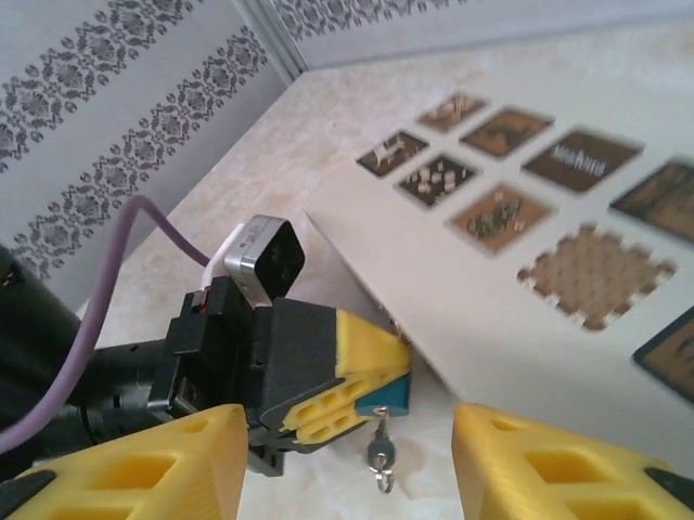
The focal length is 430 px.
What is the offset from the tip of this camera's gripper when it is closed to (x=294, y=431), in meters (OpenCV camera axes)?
(-0.025, 0.043, 0.107)

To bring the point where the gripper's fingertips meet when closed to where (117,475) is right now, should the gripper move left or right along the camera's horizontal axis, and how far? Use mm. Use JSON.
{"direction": "left", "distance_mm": 38}

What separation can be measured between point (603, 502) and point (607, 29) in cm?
47.7

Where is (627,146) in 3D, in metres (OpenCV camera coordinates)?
(0.128, -0.054, 0.192)

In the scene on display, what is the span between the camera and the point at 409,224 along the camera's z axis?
217 mm

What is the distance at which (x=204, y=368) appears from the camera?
0.595 feet

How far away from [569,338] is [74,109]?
683 mm

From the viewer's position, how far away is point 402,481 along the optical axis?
238 millimetres

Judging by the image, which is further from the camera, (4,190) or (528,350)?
(4,190)

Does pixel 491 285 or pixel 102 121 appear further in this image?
pixel 102 121

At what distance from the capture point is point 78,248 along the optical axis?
631mm

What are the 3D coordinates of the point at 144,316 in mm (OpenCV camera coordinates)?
(-231, 60, 485)

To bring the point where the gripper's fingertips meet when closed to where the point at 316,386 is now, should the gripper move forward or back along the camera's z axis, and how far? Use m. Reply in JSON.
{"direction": "forward", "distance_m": 0.083}

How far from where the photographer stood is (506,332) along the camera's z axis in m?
0.158

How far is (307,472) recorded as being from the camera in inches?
10.59

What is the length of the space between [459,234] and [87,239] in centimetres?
62.2

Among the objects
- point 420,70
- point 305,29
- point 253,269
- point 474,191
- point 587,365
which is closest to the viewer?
point 587,365

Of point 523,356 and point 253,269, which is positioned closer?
point 523,356

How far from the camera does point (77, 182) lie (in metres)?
0.612

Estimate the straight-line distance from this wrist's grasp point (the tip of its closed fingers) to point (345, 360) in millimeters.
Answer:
88

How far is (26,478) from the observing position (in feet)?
0.205

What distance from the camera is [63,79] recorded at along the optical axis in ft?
1.883

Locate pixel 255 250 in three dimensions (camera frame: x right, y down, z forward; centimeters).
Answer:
(-5.3, -0.8, 24.5)

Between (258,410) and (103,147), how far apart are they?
1.957 feet

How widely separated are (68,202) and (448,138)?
58.3cm

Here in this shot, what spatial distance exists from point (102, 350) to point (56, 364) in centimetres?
3.2

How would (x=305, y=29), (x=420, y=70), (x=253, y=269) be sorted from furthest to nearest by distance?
(x=305, y=29), (x=420, y=70), (x=253, y=269)
